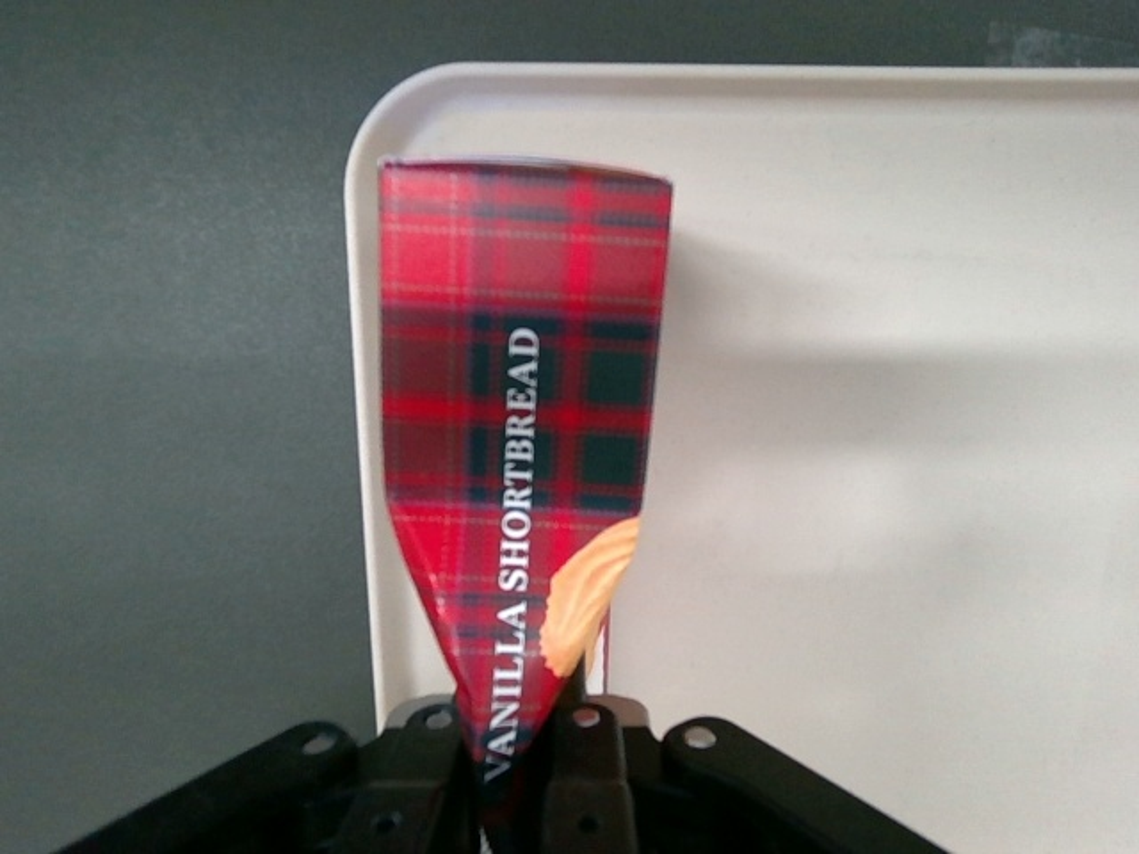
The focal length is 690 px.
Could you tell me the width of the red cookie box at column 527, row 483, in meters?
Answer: roughly 0.039 m
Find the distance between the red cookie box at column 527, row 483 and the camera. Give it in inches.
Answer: roughly 4.1 in
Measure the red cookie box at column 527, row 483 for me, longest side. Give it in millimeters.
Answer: roughly 89 mm
